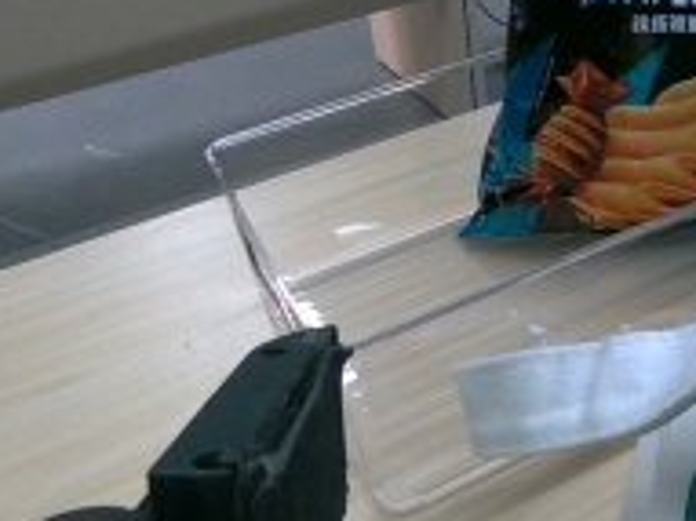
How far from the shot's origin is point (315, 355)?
0.312ft

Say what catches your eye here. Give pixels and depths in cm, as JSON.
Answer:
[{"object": "white bag strap", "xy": [621, 377], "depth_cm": 15.8}]

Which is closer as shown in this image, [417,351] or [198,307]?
[417,351]

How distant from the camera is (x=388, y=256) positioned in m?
0.392

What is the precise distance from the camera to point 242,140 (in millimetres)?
342

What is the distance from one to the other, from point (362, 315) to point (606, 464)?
0.443 ft

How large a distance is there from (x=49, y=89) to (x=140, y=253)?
1161 millimetres

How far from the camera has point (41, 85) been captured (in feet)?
4.870

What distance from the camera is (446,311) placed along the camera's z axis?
240 mm

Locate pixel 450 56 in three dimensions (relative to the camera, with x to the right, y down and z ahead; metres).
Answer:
(0.229, -0.445, 1.761)

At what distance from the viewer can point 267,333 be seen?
1.191ft

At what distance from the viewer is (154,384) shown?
1.152ft

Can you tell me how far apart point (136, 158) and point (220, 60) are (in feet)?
1.776

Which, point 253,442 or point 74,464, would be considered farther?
point 74,464

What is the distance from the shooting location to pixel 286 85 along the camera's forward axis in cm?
220.9

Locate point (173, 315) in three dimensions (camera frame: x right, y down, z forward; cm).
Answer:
(-7.8, 2.6, 38.8)

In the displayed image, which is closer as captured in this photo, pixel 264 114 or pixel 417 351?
pixel 417 351

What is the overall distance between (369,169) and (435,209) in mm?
62
